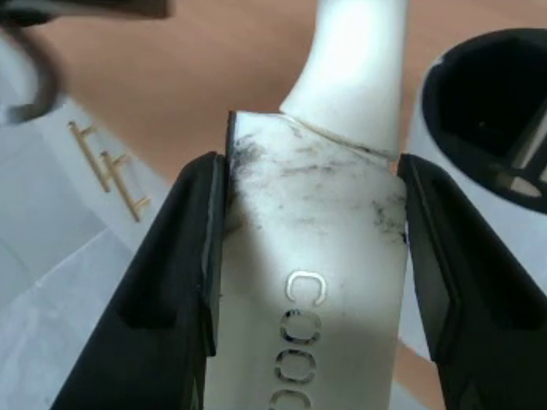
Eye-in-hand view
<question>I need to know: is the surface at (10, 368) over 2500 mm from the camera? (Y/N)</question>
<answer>N</answer>
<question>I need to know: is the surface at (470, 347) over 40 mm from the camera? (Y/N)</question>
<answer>Y</answer>
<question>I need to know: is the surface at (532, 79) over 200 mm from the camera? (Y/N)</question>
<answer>Y</answer>
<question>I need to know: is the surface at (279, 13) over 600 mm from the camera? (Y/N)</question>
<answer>Y</answer>
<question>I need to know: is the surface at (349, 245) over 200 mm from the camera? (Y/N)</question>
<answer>N</answer>
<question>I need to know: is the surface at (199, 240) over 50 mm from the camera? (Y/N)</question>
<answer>Y</answer>
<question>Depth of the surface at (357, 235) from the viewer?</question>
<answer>Roughly 123 mm.</answer>
